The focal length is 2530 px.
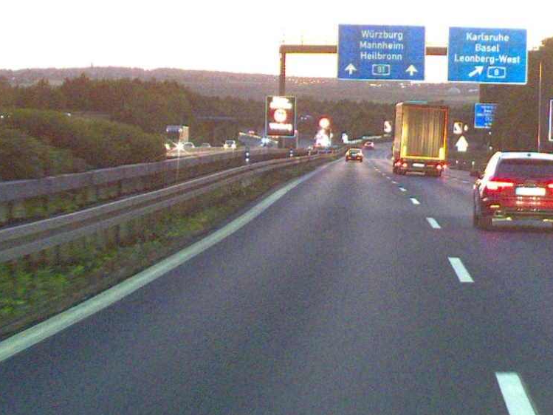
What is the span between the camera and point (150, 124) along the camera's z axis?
43.1 meters

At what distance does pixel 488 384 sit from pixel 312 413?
88.1 inches

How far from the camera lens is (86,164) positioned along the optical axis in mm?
31279

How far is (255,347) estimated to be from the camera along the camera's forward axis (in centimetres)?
1964

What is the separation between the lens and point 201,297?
26.0 metres

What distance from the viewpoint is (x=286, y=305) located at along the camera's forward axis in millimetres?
24885

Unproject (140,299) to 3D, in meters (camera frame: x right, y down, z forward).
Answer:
(-1.37, 0.92, 25.72)

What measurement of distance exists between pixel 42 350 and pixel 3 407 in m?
4.14

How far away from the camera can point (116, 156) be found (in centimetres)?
3598

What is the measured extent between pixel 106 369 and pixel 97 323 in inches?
175

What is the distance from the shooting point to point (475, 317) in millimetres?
23446

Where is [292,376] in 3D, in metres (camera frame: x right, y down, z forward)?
(0.10, 1.14, 17.31)

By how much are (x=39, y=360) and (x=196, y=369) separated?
142 centimetres

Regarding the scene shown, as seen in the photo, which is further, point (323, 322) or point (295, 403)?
point (323, 322)

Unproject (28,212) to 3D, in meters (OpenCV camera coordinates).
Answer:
(-2.59, 0.05, 26.68)

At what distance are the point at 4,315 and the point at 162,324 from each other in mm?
1383

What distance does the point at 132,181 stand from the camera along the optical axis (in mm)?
34455

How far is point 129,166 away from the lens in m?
36.0

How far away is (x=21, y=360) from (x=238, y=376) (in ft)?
6.92
